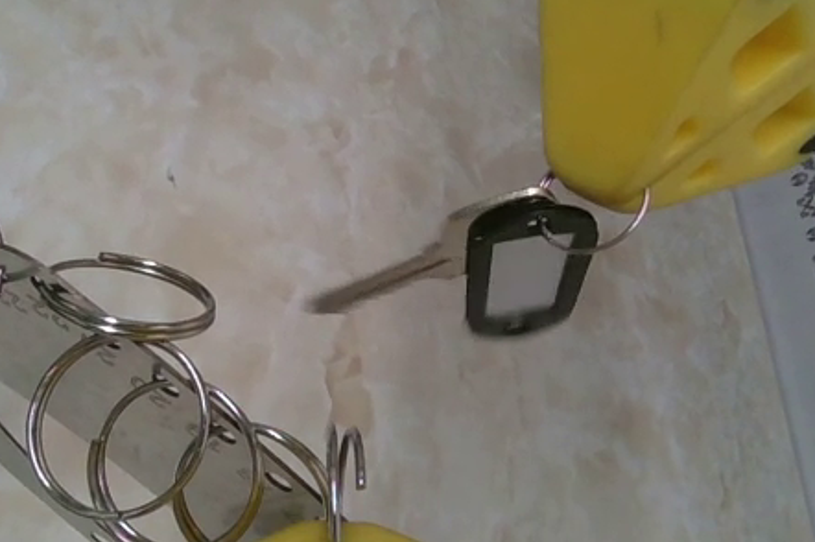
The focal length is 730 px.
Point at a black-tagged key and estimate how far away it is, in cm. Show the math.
Position in the image: (524, 284)
Edge pixels: (467, 267), (587, 267)
Apparent size = 587 − 467 = 120 px
True size ≈ 2.1 cm
Depth = focal length × true size / apparent size = 730 × 2.1 / 120 = 12.8 cm
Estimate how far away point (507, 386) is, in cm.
39.7
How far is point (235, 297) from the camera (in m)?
0.316
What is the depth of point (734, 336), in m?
0.575
